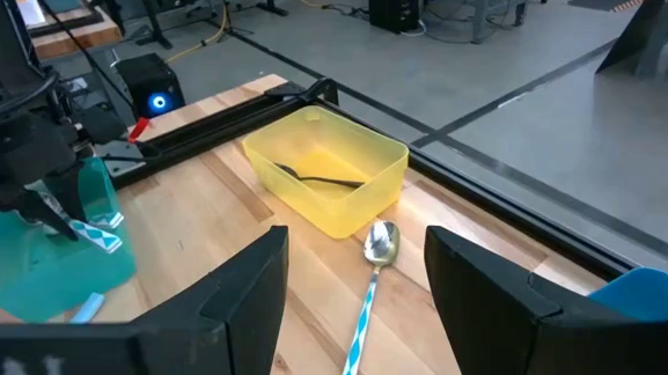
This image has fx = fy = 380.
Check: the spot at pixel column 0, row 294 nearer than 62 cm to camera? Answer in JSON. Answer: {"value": true}
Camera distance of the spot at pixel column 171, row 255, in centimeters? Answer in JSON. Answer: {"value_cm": 43}
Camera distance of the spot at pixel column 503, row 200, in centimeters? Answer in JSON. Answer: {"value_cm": 43}
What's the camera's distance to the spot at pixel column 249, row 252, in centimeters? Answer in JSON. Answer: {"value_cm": 9}
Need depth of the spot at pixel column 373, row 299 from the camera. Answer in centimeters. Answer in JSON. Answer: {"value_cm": 36}
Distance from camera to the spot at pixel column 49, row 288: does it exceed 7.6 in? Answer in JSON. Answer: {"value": true}
